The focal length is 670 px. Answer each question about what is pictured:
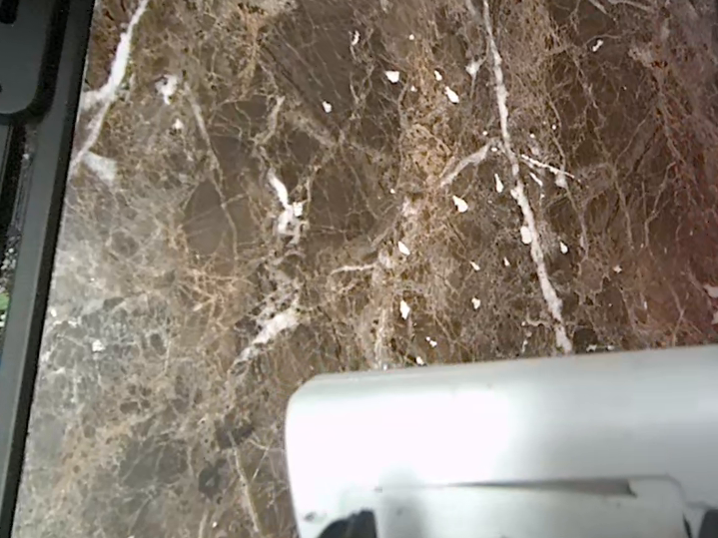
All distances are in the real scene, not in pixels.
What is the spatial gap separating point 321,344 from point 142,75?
13.6cm

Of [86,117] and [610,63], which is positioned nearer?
[86,117]

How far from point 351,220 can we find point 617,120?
0.515 feet

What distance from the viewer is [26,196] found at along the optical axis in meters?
0.309

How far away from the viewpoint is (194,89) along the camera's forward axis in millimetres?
322

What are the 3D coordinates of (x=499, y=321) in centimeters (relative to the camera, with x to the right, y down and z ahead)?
(6.8, 2.3, 31.7)

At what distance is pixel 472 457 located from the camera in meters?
0.117

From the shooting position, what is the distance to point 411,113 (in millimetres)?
332

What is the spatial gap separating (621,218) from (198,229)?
20.4cm

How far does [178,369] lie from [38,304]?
0.056 metres

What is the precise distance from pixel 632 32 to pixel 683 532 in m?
0.330

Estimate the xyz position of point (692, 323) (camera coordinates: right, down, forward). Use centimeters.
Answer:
(17.4, 2.9, 32.8)

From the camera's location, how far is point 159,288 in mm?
304

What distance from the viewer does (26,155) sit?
0.315 metres

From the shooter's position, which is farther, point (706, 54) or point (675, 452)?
point (706, 54)

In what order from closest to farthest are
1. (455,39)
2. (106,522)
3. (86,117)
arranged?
(106,522)
(86,117)
(455,39)

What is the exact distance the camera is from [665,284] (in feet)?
1.086

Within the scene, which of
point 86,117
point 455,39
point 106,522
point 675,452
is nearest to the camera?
point 675,452

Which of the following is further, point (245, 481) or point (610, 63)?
point (610, 63)

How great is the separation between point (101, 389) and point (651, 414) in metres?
0.237

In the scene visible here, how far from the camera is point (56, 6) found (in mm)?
315

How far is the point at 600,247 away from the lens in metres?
0.331

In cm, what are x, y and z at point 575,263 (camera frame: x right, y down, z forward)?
(11.0, -0.2, 32.7)
